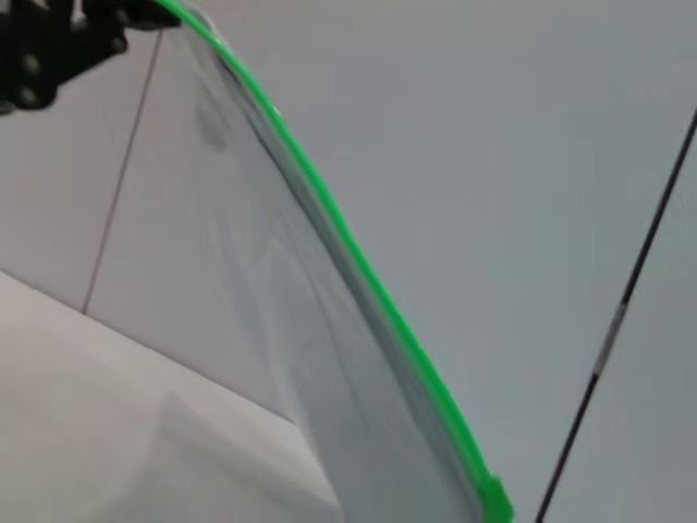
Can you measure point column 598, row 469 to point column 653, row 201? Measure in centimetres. 16.9 centimetres
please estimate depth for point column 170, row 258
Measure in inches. 21.1 inches
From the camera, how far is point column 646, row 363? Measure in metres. 0.404 metres
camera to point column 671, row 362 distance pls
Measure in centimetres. 39.9 centimetres
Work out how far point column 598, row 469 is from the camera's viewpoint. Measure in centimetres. 41.6 centimetres
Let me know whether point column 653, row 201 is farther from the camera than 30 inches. no
